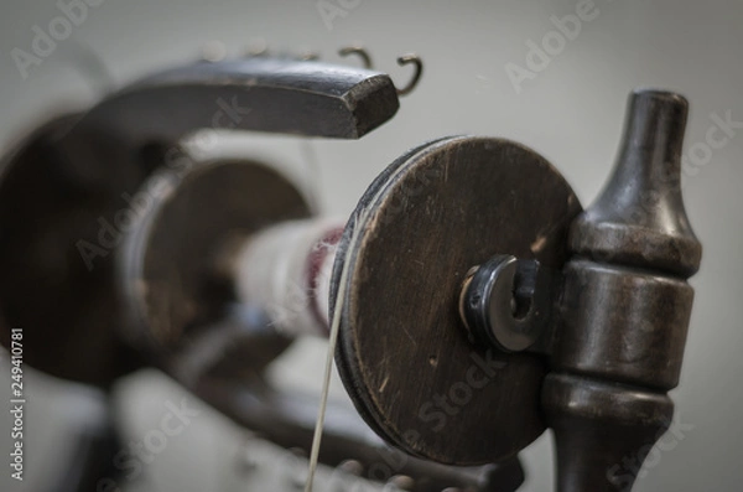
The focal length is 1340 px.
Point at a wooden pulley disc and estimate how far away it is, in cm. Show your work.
Pixel: (425, 290)
Edge pixels: (422, 456), (464, 136)
Apparent span = √((464 − 422)² + (456 − 136)²) = 323 px
Real span ≈ 9.2 cm
Distance from the camera = focal length × real span ÷ apparent span = 1340 × 9.2 ÷ 323 = 38.2 cm
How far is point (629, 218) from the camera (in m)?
0.39
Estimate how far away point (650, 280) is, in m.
0.38
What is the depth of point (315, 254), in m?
0.50
